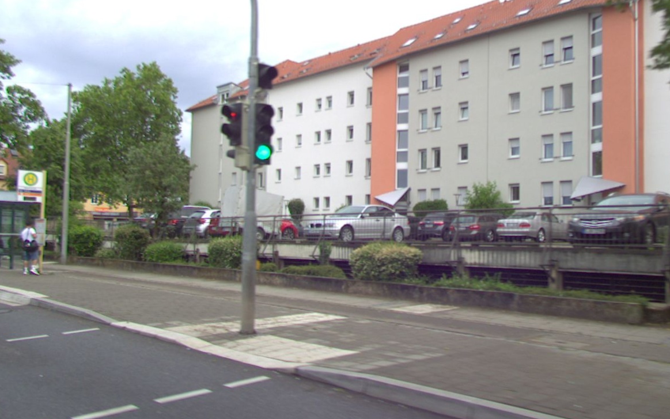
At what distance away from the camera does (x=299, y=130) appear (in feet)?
162

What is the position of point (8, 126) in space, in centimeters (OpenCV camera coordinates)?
(-1682, -419, 3143)

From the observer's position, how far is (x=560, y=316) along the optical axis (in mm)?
10904

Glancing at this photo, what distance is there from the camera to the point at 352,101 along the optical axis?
147 feet

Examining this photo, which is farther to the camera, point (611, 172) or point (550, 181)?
point (550, 181)

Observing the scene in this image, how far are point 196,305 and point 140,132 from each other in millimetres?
49734

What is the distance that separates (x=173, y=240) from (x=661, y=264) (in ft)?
72.4

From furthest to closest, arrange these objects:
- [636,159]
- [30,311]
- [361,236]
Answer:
[636,159]
[361,236]
[30,311]

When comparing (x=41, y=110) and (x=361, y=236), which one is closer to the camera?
(x=361, y=236)

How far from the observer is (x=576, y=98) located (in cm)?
3090

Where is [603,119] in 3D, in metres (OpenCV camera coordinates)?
(14.23, -4.65, 29.41)

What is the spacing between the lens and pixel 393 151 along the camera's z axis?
39936 mm

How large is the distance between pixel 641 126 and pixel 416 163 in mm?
14383

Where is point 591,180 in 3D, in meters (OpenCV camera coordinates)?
(13.76, -1.51, 29.70)

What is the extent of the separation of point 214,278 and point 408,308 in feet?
30.2

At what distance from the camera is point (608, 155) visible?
2907 centimetres

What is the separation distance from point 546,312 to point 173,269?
47.7 ft

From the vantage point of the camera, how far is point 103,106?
54.9 metres

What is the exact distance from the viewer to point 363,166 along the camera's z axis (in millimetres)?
43729

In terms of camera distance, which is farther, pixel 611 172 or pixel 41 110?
pixel 41 110

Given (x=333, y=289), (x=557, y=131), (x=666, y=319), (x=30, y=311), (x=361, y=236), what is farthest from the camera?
(x=557, y=131)

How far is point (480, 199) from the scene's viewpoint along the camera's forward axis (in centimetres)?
3321

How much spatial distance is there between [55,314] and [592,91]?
95.7 feet
